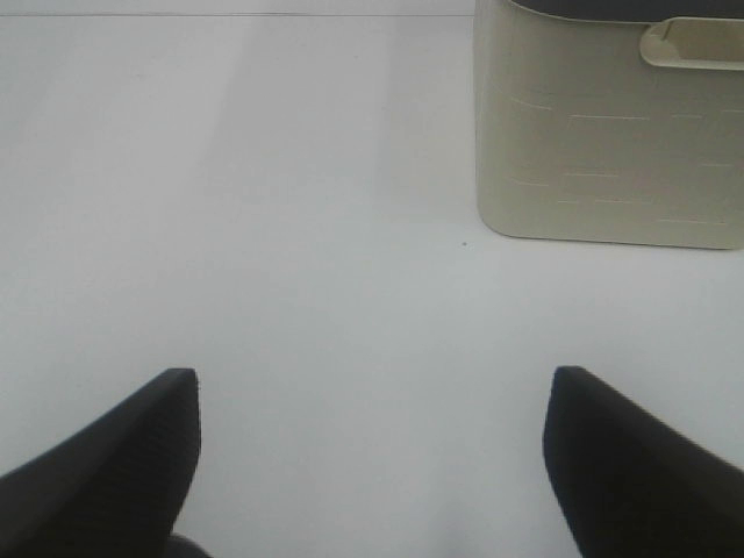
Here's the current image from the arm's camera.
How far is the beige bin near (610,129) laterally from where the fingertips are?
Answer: 15.2 cm to the right.
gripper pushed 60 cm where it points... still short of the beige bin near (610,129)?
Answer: No.
